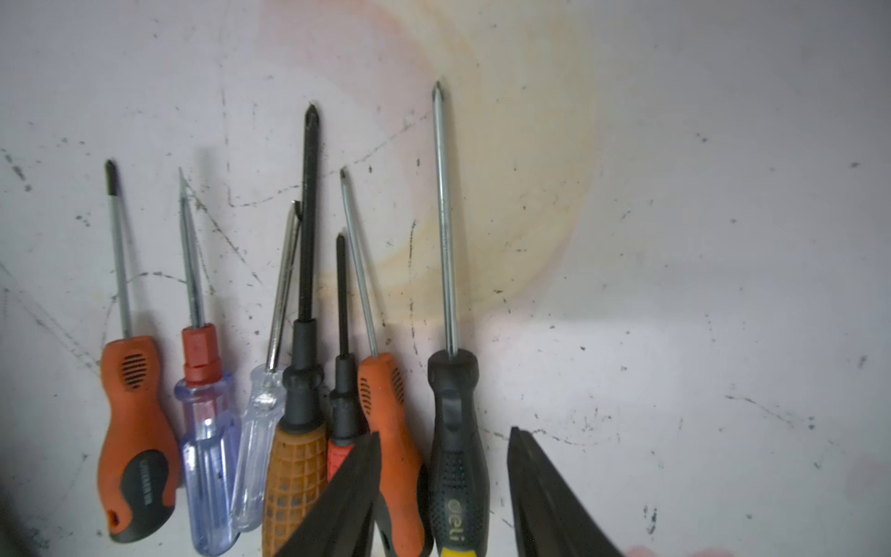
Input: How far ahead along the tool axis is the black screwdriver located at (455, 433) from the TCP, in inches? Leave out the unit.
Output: 0.9
